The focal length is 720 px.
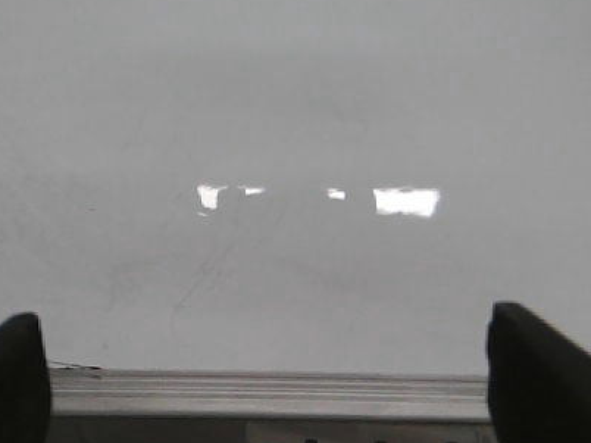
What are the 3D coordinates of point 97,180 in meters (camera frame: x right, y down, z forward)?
(-0.085, -0.018, 0.305)

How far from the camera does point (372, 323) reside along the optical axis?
0.31m

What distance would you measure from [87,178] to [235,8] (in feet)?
0.32

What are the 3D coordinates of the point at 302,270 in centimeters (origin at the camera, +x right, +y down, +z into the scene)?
(0.3, 2.0, 30.8)

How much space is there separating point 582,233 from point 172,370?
18.1 centimetres

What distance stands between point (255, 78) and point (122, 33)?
2.33 inches

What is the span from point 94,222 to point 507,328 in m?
0.23

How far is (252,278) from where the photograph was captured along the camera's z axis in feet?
1.01

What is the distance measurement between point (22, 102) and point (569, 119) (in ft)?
0.75

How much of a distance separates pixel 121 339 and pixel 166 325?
0.02m

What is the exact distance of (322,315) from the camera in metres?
0.31

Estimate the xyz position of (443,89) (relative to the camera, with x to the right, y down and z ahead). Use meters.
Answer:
(0.061, -0.055, 0.298)

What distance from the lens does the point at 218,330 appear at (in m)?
0.31

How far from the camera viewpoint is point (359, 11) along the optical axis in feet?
0.96

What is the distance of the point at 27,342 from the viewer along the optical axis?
0.10 metres

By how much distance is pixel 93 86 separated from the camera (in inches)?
11.79

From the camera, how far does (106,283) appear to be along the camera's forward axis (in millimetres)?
310

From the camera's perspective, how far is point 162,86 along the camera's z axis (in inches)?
11.78
